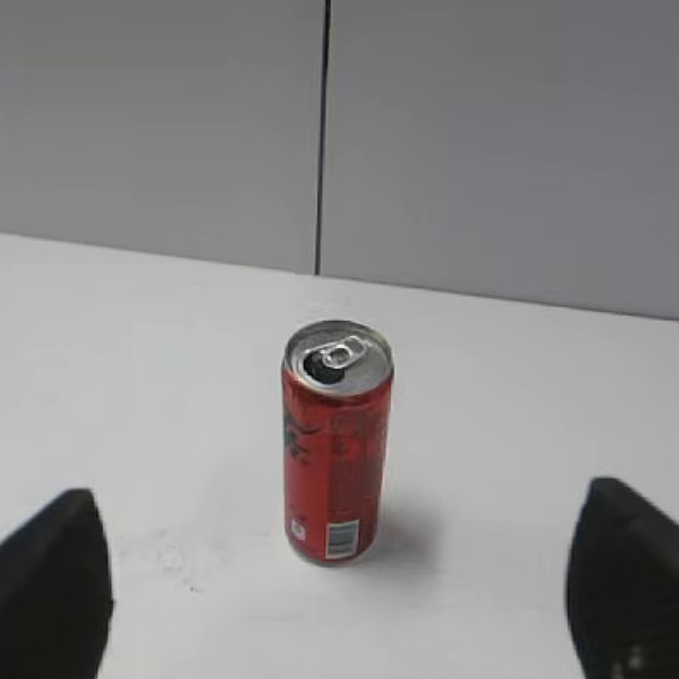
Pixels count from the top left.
From the lens, the can is about 0.396 m away.
The physical width of the can comes out to 0.050 m.
